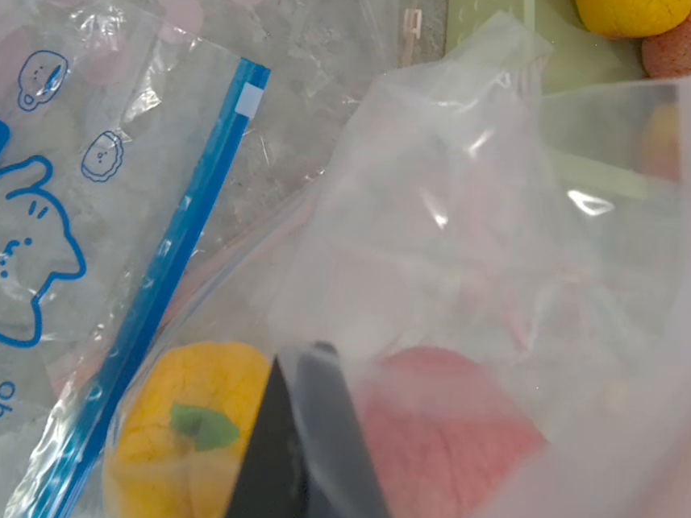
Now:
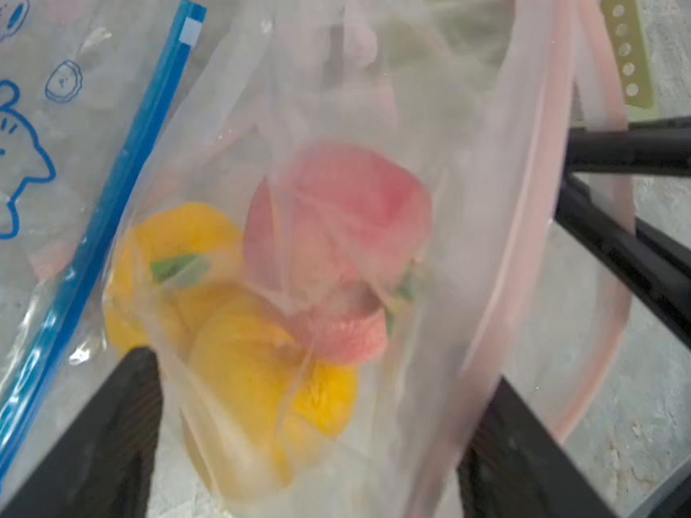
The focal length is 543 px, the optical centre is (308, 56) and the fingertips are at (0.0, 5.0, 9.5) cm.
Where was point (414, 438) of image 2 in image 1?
out of view
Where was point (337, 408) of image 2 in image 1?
out of view
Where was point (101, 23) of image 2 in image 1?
[149, 86]
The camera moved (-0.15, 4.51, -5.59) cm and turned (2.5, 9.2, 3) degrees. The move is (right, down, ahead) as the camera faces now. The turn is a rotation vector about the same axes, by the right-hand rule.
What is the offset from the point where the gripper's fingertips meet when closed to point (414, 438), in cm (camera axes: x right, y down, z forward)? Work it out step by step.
Same point in image 1: out of view, so can't triangulate
Depth ≈ 8.2 cm
Right of the camera ≈ 1.6 cm
Down from the camera ≈ 5.4 cm
Offset = (right, down, depth) - fingertips = (1.6, 5.4, 8.2) - (0.0, 5.0, 9.5) = (1.6, 0.4, -1.3) cm
Between the fingers? yes
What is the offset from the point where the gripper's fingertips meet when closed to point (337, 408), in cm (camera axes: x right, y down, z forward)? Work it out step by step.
Same point in image 1: out of view, so can't triangulate
Depth ≈ 16.1 cm
Right of the camera ≈ 0.9 cm
Down from the camera ≈ 9.8 cm
Offset = (right, down, depth) - fingertips = (0.9, 9.8, 16.1) - (0.0, 5.0, 9.5) = (0.9, 4.8, 6.6) cm
Between the fingers? no
